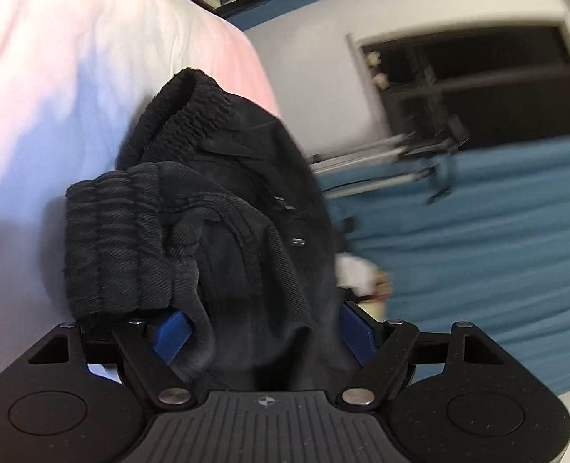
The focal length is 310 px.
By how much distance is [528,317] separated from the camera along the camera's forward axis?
132.1 centimetres

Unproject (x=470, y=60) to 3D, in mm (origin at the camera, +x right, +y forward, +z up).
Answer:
(1011, 1287, 909)

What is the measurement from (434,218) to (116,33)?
1.494 metres

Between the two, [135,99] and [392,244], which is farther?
[392,244]

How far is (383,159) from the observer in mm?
1257

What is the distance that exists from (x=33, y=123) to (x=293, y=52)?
62.71 inches

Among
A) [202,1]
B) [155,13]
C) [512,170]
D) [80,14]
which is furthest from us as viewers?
[512,170]

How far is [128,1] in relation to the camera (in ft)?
0.691

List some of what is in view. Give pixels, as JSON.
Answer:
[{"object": "black stretchy-waisted trousers", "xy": [204, 219]}]

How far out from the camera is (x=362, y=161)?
1.224m

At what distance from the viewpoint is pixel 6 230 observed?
117 mm

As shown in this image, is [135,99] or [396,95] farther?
[396,95]

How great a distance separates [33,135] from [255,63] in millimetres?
396

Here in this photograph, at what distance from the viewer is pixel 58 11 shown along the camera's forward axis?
139 millimetres

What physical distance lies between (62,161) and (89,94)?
6.0 cm

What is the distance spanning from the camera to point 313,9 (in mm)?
1359

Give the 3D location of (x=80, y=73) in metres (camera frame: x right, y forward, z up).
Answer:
(-0.144, 0.169, 0.114)

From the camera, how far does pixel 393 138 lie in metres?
1.195
